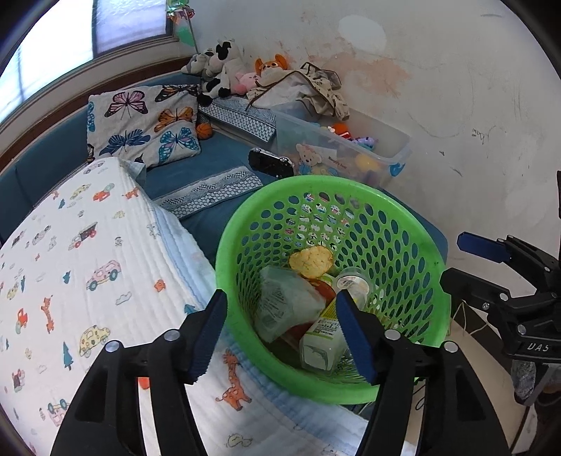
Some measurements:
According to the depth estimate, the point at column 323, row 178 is 27.6 centimeters from the camera.
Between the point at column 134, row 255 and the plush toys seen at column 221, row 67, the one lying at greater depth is the plush toys seen at column 221, row 67.
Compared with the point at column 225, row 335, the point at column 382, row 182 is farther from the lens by 43.4 centimeters.
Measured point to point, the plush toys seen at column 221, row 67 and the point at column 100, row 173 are 91.2 centimeters apart.
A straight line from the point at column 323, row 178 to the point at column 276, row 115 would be 46.2 centimeters long.
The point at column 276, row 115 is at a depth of 60.8 centimeters.
